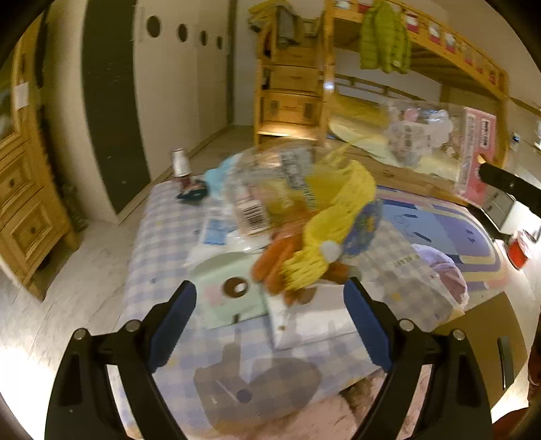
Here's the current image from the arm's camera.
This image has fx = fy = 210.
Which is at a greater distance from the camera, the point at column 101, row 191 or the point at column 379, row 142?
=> the point at column 379, row 142
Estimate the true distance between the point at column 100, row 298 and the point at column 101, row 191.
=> ~54 cm
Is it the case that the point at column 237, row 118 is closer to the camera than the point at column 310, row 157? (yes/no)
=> no
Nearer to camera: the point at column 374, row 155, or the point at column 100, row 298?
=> the point at column 100, row 298
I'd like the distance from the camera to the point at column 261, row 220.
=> ~22 cm
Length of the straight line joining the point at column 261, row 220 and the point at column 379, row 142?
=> ~133 cm
